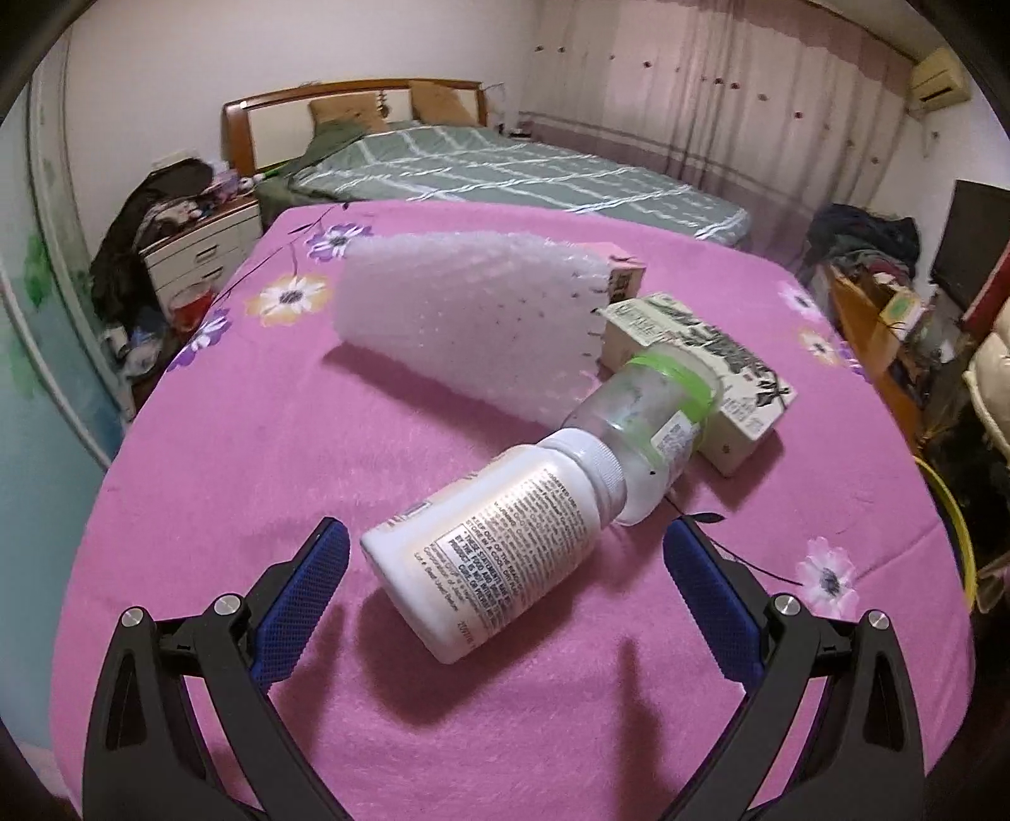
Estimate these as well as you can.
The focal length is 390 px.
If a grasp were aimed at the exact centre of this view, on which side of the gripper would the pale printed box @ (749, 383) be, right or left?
right
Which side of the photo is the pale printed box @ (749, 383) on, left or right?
right
